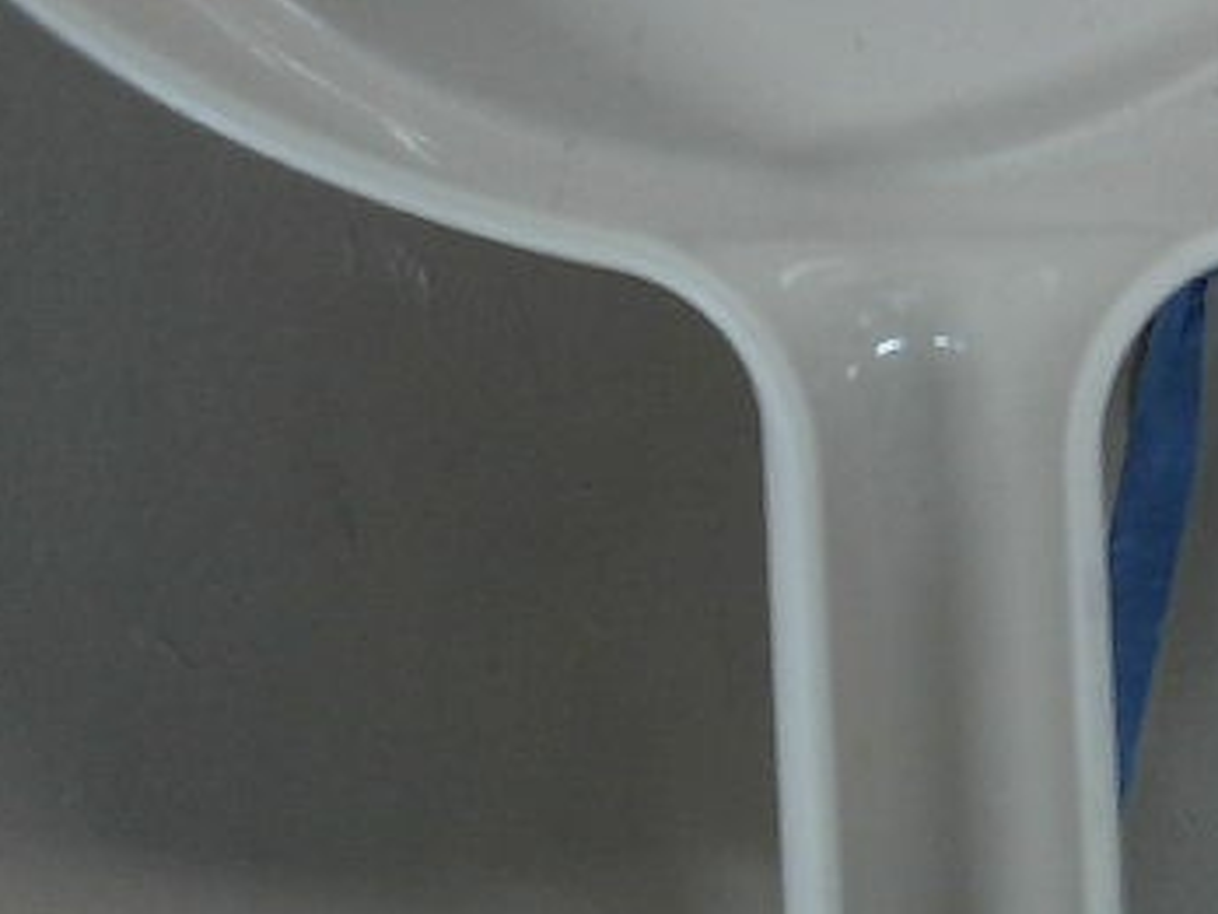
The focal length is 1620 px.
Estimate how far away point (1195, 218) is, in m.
0.162
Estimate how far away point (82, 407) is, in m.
0.199
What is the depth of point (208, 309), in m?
0.199
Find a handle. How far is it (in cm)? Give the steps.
Pixel: (929, 383)
Edge pixels: (784, 840), (1113, 834)
Size in pixels = sqrt((1113 - 784)^2 + (840 - 834)^2) = 329 px
Real size ≈ 3.0 cm
Depth = focal length * real size / size in pixels = 1620 * 3.0 / 329 = 14.8 cm
